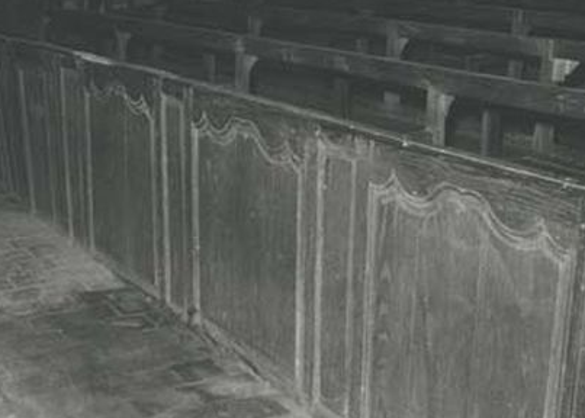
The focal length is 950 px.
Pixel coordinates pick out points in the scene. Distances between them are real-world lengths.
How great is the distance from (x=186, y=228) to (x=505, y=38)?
257cm

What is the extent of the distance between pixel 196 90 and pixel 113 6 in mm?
8330

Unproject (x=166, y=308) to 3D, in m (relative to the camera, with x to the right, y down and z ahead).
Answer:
(-0.83, 0.65, 6.14)

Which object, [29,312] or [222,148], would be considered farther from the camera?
[29,312]

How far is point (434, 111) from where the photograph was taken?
555cm

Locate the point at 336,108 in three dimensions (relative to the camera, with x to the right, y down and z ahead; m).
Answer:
(0.36, -0.87, 8.46)

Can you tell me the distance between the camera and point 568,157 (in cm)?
648

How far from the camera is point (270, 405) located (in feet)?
16.5

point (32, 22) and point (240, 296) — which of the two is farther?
point (32, 22)

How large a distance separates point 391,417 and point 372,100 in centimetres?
530

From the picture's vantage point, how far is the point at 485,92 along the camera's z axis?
5327mm

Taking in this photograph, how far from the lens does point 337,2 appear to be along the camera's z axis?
384 inches

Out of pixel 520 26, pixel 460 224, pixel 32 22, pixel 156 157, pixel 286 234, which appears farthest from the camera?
pixel 32 22

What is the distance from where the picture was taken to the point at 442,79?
5.47m

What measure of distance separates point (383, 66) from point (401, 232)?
2.04 metres

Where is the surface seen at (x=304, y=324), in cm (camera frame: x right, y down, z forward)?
(5, 58, 481)

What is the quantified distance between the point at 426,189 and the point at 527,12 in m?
4.56

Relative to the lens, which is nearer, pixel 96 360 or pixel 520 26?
pixel 96 360

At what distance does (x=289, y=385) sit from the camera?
16.4ft

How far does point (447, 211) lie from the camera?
152 inches

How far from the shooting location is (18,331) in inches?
231

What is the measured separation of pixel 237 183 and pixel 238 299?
678mm

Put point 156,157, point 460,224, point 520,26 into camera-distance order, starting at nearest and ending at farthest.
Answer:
1. point 460,224
2. point 156,157
3. point 520,26
